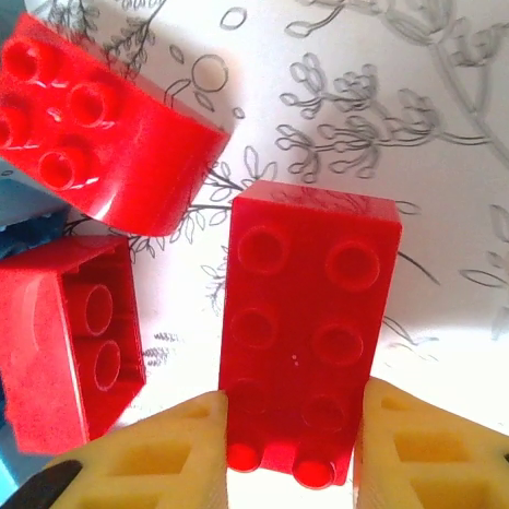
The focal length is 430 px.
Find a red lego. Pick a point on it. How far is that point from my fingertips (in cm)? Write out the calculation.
Where the fingertips would meet: pixel (290, 409), depth ≈ 9.3 cm
Red lego: pixel (306, 324), depth ≈ 8.4 cm
Ahead = object depth − fingertip depth = 8.4 − 9.3 = -0.9 cm
Right of the fingertips ≈ 0.3 cm
Down from the fingertips ≈ -2.0 cm
Total distance = √(ahead² + right² + down²) = √((-0.9)² + 0.3² + (-2.0)²) = 2.2 cm
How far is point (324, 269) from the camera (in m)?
0.080
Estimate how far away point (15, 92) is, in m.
0.093
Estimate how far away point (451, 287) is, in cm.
11.1
